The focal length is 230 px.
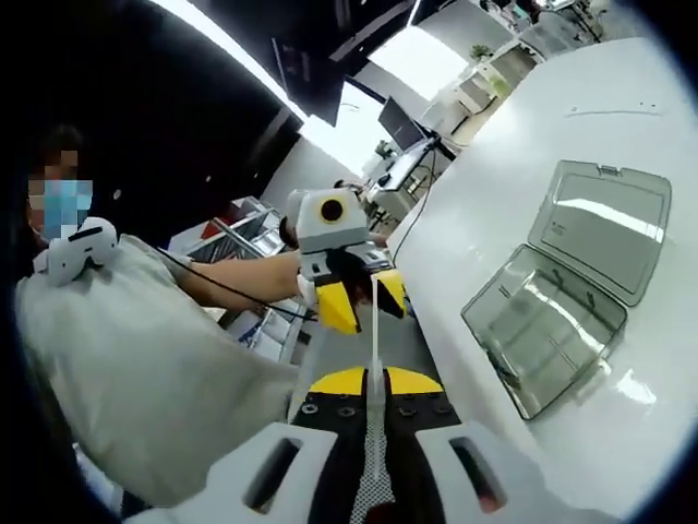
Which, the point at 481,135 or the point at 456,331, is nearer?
the point at 456,331

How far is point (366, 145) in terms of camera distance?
3.62 meters

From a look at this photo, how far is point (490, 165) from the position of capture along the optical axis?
50.3cm

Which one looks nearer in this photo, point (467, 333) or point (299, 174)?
point (467, 333)

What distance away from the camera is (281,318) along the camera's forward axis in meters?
1.83

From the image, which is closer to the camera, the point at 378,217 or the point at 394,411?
the point at 394,411

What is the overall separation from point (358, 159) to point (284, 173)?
1.42 m

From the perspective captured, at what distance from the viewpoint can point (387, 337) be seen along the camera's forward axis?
14.45 inches

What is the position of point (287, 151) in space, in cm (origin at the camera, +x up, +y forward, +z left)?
(214.7, 376.2, 148.3)

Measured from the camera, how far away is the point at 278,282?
0.36 m

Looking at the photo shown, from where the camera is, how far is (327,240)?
23.7cm

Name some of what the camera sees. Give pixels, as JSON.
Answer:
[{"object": "divider", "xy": [375, 350]}, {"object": "white table", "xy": [644, 437]}, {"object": "grey shirt", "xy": [142, 371]}, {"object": "clear plastic guide box", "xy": [542, 340]}]

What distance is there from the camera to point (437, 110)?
7.052 feet

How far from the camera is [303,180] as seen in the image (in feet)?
12.92

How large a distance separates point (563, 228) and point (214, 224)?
245.7 cm

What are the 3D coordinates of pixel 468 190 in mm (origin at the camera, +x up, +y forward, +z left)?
(195, 534, -264)

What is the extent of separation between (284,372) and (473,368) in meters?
0.26

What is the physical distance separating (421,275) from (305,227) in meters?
0.33
